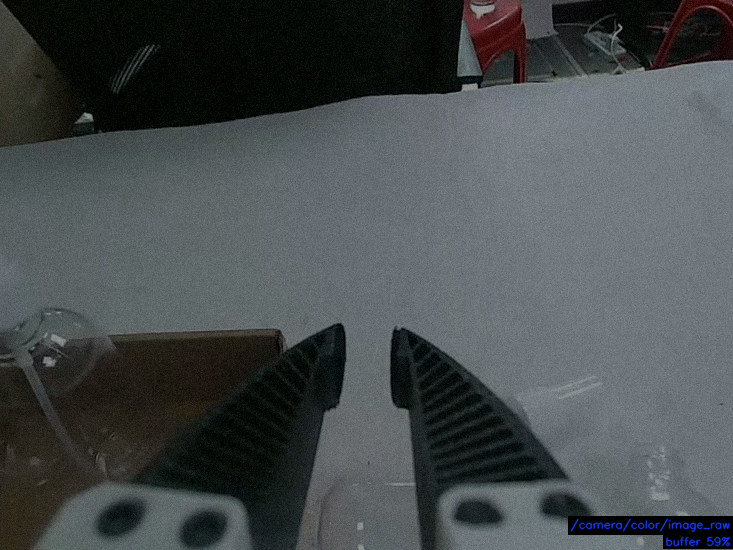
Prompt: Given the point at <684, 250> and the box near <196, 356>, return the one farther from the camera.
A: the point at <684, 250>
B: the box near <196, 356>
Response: A

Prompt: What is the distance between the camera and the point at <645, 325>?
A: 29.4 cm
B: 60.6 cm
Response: A

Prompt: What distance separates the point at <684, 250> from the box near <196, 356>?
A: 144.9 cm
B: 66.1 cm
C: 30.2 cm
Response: C

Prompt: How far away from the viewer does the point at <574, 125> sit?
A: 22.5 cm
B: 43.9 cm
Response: B

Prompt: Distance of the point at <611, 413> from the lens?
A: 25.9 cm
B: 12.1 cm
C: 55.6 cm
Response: A

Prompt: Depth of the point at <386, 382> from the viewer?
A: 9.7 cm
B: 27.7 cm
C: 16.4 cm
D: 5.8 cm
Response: B

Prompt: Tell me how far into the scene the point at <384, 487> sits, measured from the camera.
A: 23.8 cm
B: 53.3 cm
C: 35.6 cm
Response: A

